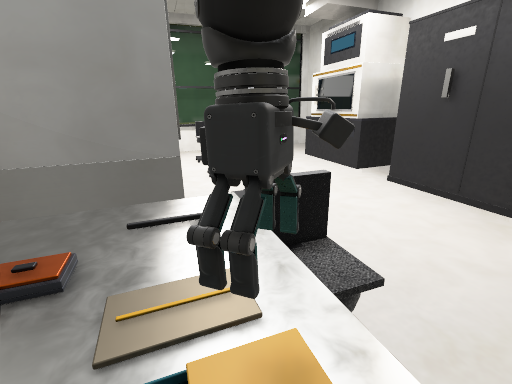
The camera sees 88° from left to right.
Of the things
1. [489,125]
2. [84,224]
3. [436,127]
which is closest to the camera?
[84,224]

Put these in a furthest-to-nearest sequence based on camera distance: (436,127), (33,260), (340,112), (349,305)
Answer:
(340,112) > (436,127) > (349,305) > (33,260)

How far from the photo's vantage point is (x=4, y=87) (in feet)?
3.498

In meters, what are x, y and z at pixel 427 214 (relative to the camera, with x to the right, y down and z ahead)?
(1.763, 0.231, 2.709)

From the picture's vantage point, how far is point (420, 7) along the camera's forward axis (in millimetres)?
4337

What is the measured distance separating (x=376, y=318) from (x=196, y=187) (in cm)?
291.0

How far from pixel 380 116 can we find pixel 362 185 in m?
1.725

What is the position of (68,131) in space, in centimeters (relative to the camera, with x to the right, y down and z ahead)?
(-84.1, -27.1, 118.2)

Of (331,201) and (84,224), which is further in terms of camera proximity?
(331,201)

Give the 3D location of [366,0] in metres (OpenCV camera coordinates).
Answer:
(2.092, -3.626, 4.990)

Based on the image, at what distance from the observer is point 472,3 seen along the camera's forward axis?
268.1 cm

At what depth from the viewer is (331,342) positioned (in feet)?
1.136

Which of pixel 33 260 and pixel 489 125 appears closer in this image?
pixel 33 260

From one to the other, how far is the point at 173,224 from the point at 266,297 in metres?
0.377

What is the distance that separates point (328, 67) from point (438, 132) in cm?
291.4

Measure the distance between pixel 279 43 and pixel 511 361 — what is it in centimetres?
168.5

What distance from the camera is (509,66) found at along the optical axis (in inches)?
97.13

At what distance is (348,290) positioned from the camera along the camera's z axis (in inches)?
33.08

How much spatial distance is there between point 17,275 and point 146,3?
3.922ft

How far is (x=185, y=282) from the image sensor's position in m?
0.455

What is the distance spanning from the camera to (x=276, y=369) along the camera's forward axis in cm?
28.7

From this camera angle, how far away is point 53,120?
3.780 feet
